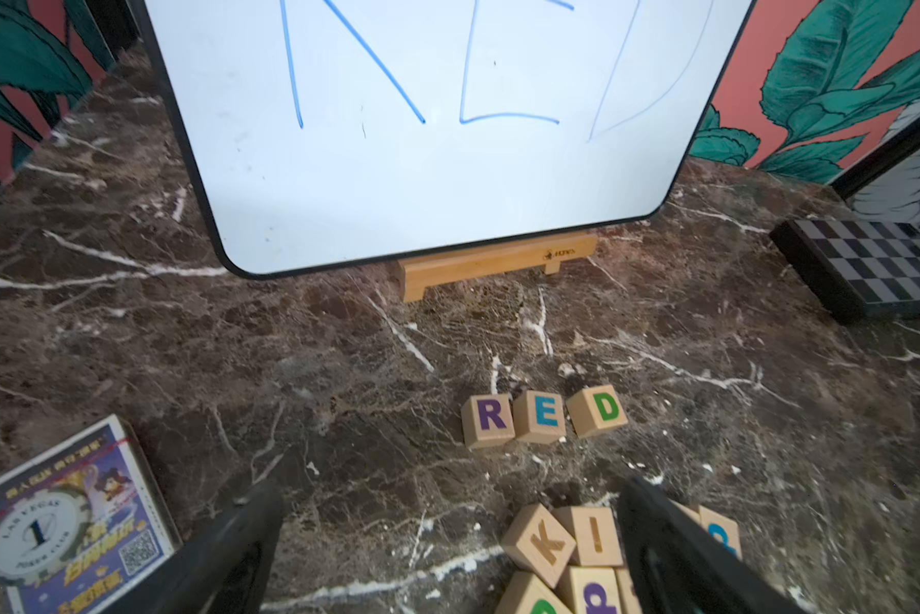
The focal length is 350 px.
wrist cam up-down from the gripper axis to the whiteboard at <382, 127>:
0.080 meters up.
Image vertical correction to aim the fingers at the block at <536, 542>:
Down.
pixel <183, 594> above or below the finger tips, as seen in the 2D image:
Below.
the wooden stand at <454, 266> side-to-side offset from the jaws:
0.008 meters right.
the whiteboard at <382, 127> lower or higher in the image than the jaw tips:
Higher.
